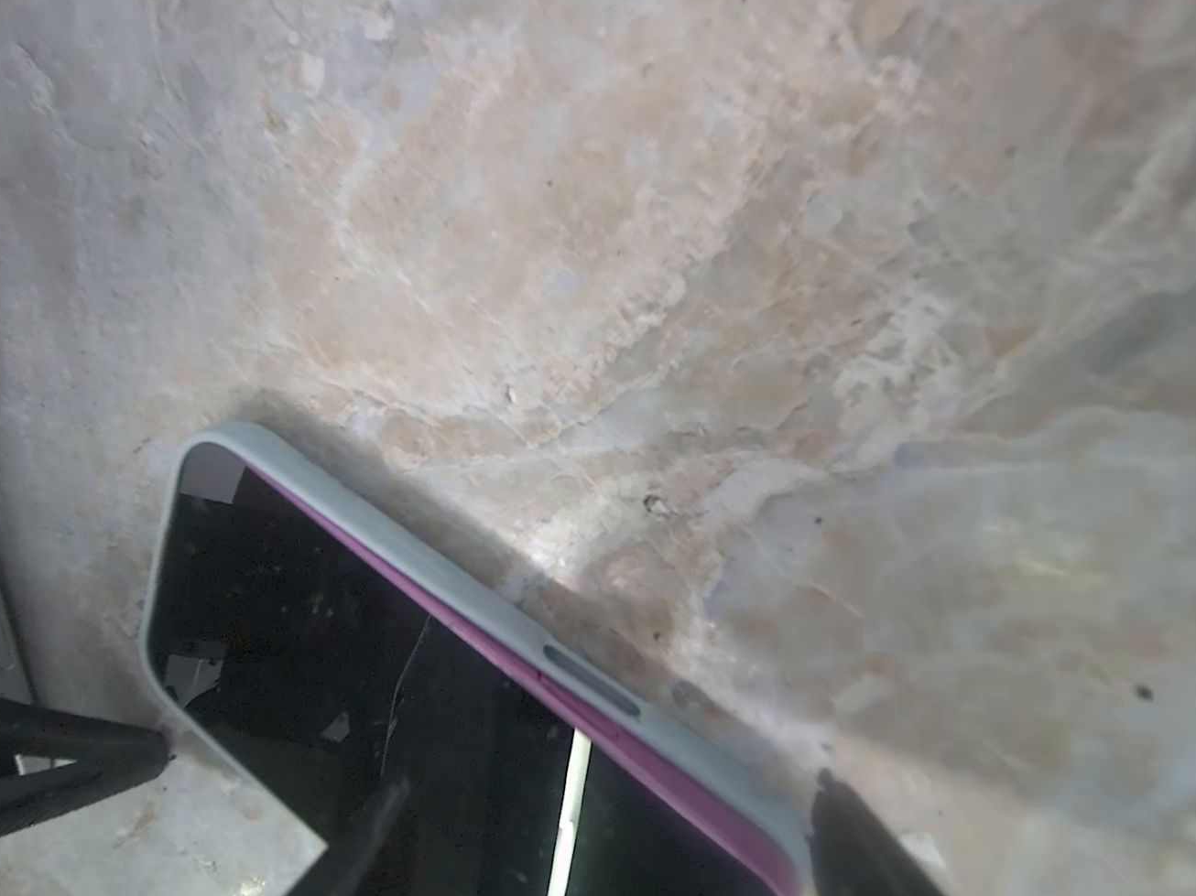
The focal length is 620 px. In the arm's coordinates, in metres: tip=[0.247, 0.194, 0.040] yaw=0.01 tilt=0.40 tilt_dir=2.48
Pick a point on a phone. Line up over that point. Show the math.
Phone: pixel (608, 852)
Where the gripper would land: (634, 756)
Gap right in the image ~ -0.004 m
Gap up in the image ~ -0.020 m
Image right, in the arm's axes = (cos(yaw), sin(yaw)) = (cos(0.01), sin(0.01)) = (1.000, 0.010)
Image up, in the arm's axes = (-sin(yaw), cos(yaw)) = (-0.010, 1.000)
Move = gap right * image right + gap up * image up = -0.004 * (1.000, 0.010) + (-0.020) * (-0.010, 1.000) = (-0.004, -0.020) m
New position = tip + move = (0.247, 0.194) + (-0.004, -0.020) = (0.243, 0.174) m
Distance to move = sqrt((-0.004)**2 + (-0.020)**2) = 0.02040 m
Lined up to begin with (within 0.02 m)? 0.02040 >= 0.02, so no
